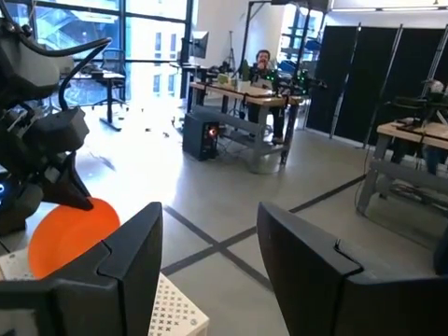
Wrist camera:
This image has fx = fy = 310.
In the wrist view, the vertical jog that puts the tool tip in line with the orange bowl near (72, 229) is 17.0 cm down.
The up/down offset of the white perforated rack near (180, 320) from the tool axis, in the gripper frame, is 31.6 cm down.
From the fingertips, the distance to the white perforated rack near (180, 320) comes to 39.9 cm.
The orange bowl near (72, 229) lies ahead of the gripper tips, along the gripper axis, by 25.9 cm.
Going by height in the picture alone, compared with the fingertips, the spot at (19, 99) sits higher.
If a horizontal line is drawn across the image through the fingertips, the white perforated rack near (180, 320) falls below it.
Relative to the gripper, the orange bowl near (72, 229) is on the left.
